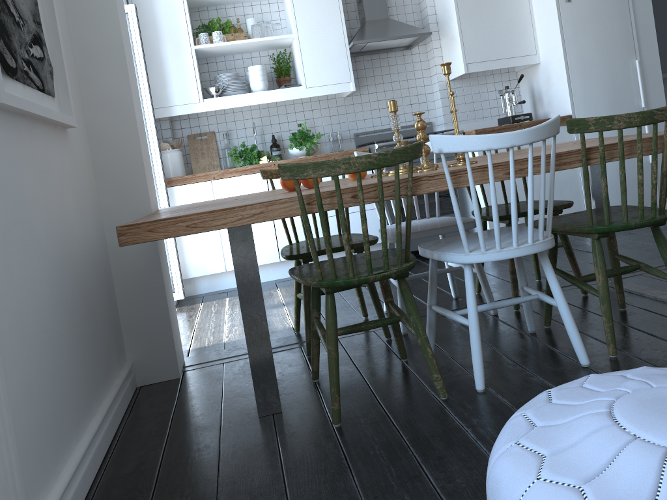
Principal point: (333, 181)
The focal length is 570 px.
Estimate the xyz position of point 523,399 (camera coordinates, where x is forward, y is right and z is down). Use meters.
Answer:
(1.75, 0.58, 0.66)

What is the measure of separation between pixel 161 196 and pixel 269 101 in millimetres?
1099

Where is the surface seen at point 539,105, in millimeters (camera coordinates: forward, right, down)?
(4706, 1691, -623)

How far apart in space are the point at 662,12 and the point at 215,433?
6.40 m

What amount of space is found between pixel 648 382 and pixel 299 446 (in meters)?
1.06

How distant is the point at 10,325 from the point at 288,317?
1.97 metres

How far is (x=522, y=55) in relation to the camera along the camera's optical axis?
456 cm

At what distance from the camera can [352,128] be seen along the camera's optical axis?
15.9 ft

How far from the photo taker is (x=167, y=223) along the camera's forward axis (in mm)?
1720

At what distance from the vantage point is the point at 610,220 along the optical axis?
2.06 meters

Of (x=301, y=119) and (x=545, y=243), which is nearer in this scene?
(x=545, y=243)

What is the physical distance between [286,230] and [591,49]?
2.90 m

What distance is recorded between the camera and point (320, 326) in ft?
6.61

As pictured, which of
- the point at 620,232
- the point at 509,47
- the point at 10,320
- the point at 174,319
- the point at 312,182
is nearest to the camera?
the point at 10,320

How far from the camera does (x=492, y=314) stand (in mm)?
2621

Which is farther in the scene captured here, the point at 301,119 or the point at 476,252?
the point at 301,119

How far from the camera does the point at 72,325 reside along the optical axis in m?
1.77

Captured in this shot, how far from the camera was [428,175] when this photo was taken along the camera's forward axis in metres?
1.86

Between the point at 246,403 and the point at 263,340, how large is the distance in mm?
304

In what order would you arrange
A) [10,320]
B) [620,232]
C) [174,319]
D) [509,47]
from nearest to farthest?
1. [10,320]
2. [174,319]
3. [620,232]
4. [509,47]

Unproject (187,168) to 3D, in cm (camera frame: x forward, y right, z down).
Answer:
(462, -117, -10)

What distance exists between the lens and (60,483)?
1.43 m

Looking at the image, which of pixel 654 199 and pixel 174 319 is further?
pixel 174 319
